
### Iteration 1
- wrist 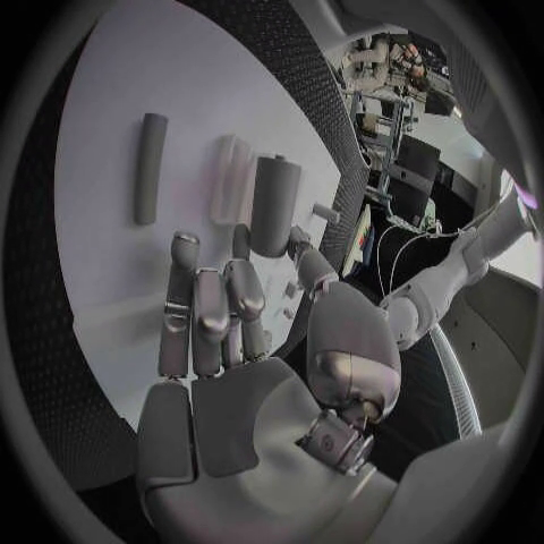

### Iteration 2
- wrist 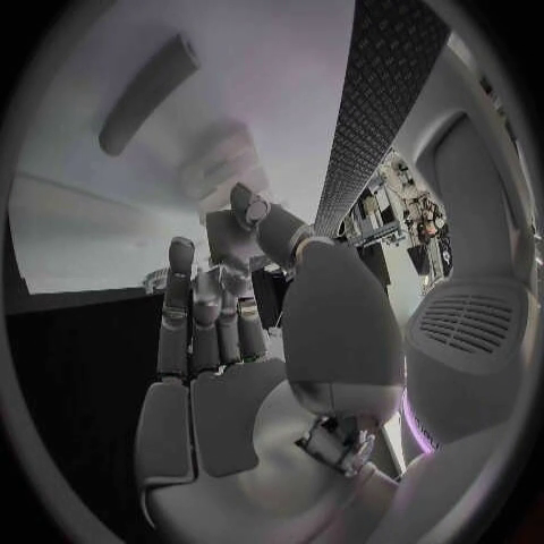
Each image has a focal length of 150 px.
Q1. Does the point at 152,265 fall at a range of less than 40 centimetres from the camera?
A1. Yes.

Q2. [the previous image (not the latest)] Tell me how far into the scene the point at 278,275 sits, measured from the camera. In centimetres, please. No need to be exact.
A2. 25

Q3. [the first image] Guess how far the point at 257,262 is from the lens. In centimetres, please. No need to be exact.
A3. 19

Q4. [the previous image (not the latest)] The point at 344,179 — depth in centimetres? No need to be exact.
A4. 33

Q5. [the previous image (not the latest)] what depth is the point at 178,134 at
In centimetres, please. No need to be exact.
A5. 8

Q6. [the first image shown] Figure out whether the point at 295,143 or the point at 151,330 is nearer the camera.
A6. point at 151,330

